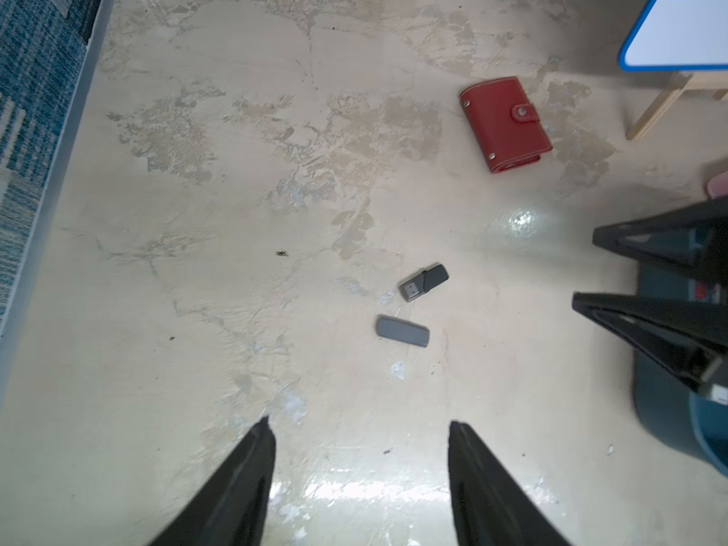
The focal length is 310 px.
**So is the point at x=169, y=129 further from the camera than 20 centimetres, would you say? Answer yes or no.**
yes

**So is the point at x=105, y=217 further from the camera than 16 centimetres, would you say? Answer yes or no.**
yes

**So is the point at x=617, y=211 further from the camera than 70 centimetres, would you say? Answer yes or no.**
no

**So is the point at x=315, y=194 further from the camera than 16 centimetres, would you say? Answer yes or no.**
yes

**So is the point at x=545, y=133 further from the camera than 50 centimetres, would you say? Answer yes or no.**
no

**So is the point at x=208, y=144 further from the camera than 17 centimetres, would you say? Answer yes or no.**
yes

